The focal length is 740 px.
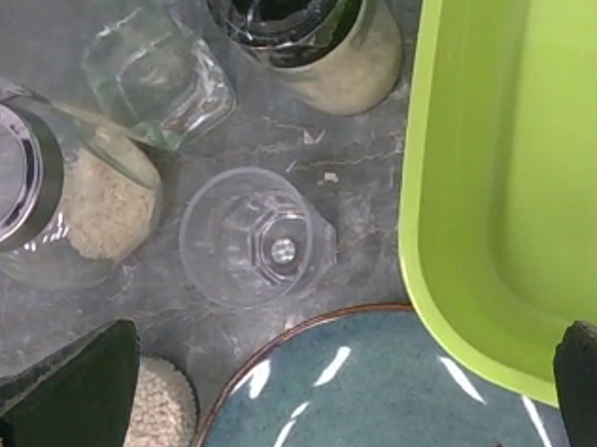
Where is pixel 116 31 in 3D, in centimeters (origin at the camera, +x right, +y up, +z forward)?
(-7.3, 7.8, 30.8)

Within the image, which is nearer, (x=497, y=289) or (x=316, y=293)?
(x=497, y=289)

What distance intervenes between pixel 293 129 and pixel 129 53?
111mm

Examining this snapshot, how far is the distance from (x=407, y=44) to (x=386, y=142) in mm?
53

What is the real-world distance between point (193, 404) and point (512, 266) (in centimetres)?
18.5

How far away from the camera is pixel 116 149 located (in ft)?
1.25

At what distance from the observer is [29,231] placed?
33.9 cm

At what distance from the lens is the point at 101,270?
1.337ft

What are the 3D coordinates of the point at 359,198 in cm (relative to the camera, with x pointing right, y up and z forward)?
(3.3, 1.3, 39.1)

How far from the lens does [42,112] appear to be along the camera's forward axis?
353 millimetres

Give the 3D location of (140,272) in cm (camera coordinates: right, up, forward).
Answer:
(-8.9, -2.8, 42.8)

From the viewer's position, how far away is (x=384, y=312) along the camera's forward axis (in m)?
0.35

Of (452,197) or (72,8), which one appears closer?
(72,8)

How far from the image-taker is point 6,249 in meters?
0.34

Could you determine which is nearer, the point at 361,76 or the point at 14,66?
the point at 14,66

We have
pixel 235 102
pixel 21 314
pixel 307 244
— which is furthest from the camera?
pixel 21 314

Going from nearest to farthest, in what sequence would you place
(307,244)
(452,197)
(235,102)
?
1. (452,197)
2. (307,244)
3. (235,102)

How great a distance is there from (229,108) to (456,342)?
196mm

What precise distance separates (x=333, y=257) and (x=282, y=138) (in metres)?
0.07

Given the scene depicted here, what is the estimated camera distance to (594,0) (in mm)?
359

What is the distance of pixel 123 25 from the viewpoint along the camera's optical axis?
311mm

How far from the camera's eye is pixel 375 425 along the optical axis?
0.37 m

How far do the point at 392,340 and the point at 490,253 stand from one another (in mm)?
64
